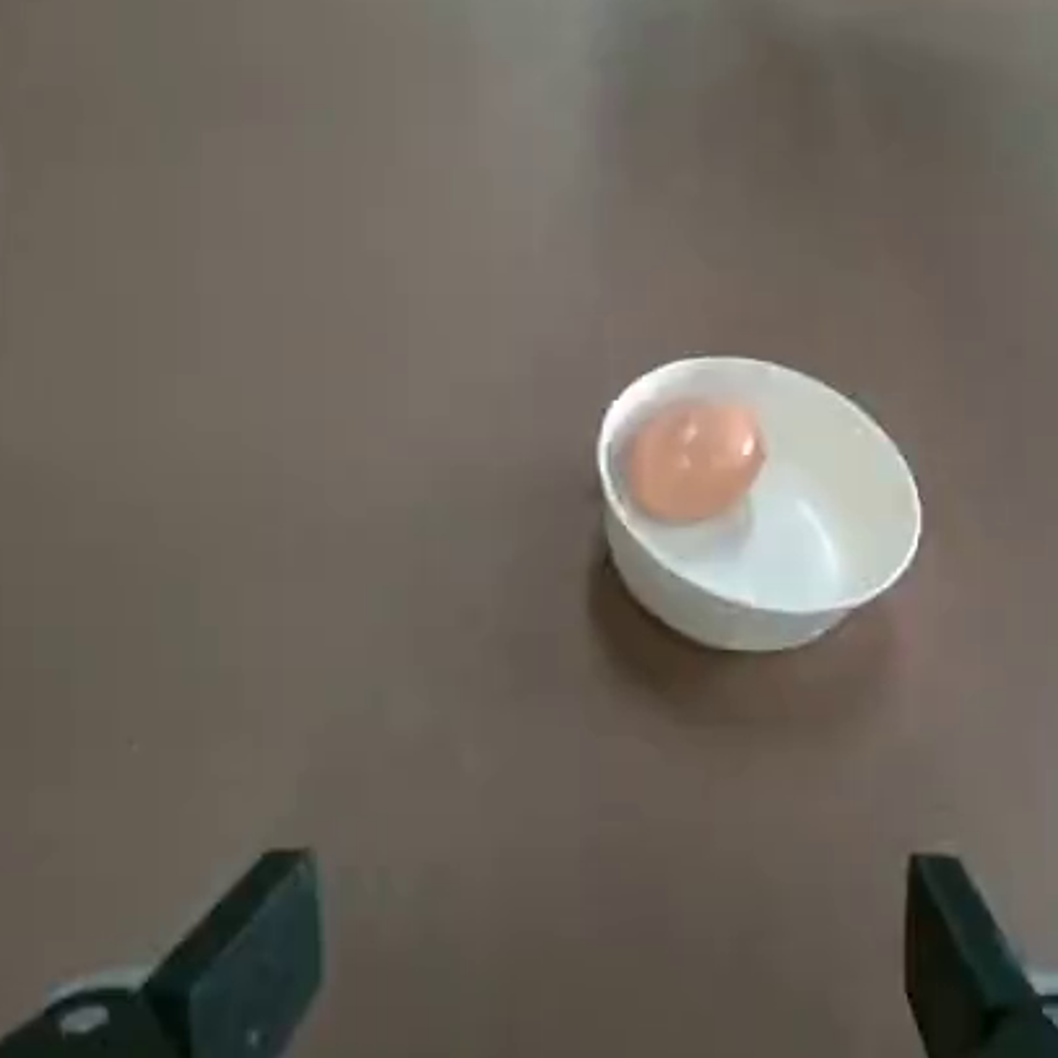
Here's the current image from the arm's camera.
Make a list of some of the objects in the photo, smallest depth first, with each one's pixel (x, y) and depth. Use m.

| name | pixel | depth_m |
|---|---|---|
| brown egg | [692, 461] | 0.374 |
| white bowl | [833, 516] | 0.400 |

